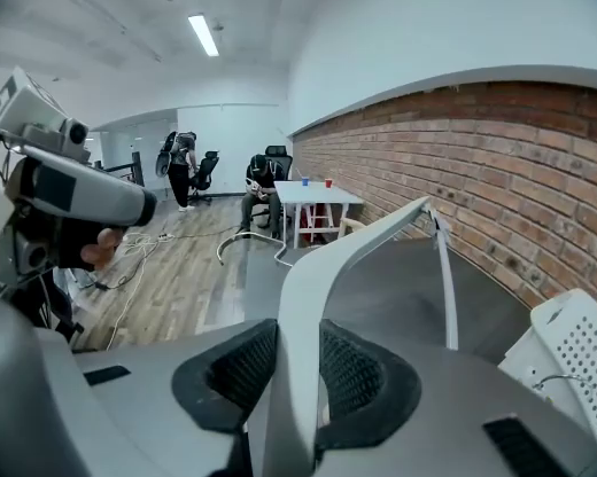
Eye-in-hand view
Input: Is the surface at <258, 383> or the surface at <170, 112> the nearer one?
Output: surface at <258, 383>
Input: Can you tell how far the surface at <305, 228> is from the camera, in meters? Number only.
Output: 1.27
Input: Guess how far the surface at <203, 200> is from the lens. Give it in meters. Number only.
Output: 3.57
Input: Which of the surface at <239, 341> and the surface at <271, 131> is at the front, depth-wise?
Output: surface at <239, 341>
